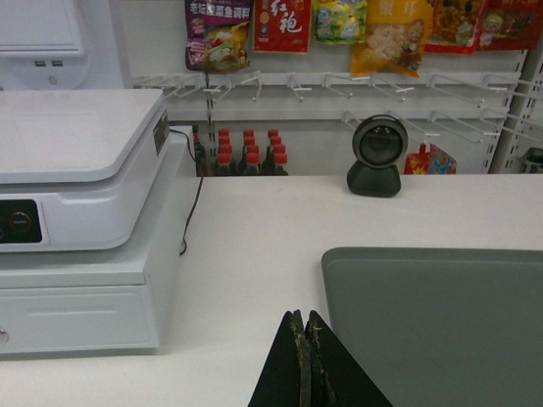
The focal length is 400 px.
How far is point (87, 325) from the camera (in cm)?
35.7
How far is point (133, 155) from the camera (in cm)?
37.2
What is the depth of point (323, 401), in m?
0.081
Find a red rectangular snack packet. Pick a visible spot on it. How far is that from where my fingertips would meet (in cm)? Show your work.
Where the fingertips would meet: at (298, 327), depth ≈ 10.0 cm
Red rectangular snack packet: at (282, 22), depth ≈ 97.1 cm
Forward = object depth − fingertip depth = 97.1 − 10.0 = 87.1 cm
Right of the fingertips ≈ 3.8 cm
Down from the fingertips ≈ -55.7 cm
Total distance = √(forward² + right² + down²) = √(87.1² + 3.8² + (-55.7)²) = 103.5 cm
